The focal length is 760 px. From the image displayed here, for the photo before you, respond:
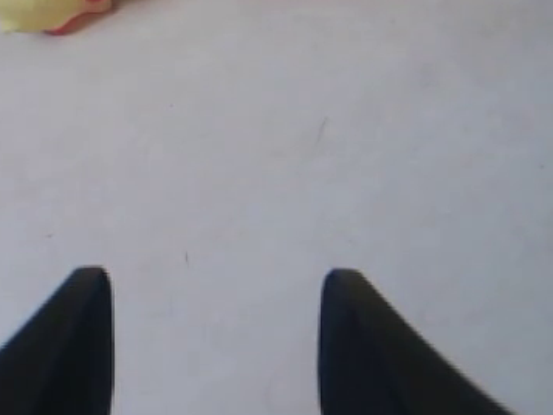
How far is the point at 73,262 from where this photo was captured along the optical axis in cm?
33.5

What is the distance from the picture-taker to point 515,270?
1.071ft

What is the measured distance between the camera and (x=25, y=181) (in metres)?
0.343

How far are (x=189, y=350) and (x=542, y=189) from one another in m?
0.162

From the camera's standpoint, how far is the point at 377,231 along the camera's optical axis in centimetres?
33.2

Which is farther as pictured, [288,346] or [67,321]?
[288,346]

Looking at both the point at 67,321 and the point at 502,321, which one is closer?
the point at 67,321

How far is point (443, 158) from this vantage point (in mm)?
337

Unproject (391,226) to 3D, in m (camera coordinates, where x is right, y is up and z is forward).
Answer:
(0.048, -0.008, 0.332)

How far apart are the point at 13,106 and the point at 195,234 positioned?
0.109 metres

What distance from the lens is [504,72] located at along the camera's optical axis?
0.344m

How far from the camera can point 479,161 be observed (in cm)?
33.6

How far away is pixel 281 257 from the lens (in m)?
0.331

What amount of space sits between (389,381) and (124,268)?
0.257 m

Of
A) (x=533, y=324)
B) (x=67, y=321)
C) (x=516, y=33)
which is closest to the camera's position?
(x=67, y=321)

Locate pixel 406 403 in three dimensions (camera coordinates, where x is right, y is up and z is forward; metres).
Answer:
(0.013, -0.020, 0.084)

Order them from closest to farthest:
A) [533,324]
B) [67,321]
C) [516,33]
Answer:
[67,321], [533,324], [516,33]

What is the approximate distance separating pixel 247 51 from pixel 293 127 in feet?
0.143

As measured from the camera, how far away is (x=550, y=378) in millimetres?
317

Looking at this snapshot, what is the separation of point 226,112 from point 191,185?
0.038 m

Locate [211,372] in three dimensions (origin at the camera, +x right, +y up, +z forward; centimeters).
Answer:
(-2.7, -6.7, 32.2)

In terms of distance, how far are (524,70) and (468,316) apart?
0.363 ft

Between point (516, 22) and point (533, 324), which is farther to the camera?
point (516, 22)
